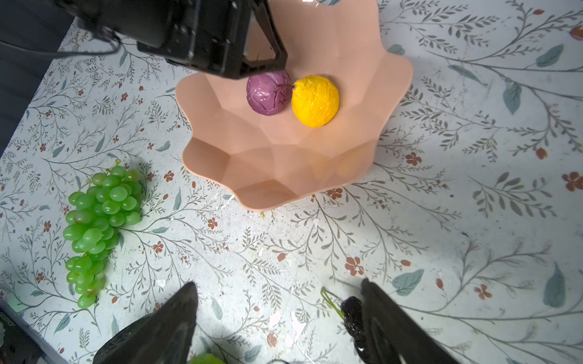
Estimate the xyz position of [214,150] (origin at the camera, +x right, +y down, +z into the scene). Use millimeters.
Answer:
(-81, -30, 248)

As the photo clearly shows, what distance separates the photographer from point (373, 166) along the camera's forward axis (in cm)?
23.3

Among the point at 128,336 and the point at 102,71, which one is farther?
the point at 102,71

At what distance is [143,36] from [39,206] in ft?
1.470

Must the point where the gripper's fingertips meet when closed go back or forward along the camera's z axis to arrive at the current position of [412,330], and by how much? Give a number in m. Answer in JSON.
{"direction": "back", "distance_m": 0.030}

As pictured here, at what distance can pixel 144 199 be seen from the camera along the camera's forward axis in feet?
1.024

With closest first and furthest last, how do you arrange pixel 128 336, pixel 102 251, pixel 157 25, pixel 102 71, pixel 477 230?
pixel 157 25 → pixel 477 230 → pixel 128 336 → pixel 102 251 → pixel 102 71

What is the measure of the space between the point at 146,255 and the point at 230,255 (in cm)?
13.1

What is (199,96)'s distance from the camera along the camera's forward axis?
0.260 metres

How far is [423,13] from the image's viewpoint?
10.19 inches

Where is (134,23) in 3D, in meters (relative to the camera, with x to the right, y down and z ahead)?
(-0.089, -0.089, 0.125)

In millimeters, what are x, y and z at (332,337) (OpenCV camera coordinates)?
(52, 152, 206)

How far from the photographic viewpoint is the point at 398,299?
19.8 cm

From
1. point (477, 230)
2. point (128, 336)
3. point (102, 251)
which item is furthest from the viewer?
point (102, 251)

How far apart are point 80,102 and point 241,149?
40.0 cm

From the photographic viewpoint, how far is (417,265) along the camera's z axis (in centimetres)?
20.0

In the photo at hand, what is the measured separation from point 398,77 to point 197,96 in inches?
8.87

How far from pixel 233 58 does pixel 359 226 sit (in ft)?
0.628

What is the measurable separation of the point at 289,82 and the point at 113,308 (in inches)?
14.54

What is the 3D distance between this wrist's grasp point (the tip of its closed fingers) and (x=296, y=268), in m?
0.145

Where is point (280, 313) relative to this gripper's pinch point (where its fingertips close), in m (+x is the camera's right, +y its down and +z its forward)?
(0.000, 0.089, 0.130)

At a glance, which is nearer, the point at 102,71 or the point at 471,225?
the point at 471,225

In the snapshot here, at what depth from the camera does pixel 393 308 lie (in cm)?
7.3

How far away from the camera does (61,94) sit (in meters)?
0.438

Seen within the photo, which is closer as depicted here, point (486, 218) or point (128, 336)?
point (486, 218)

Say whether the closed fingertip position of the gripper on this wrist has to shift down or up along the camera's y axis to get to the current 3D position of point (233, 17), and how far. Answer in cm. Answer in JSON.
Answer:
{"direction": "up", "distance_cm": 14.9}

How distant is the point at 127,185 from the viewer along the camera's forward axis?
0.288 metres
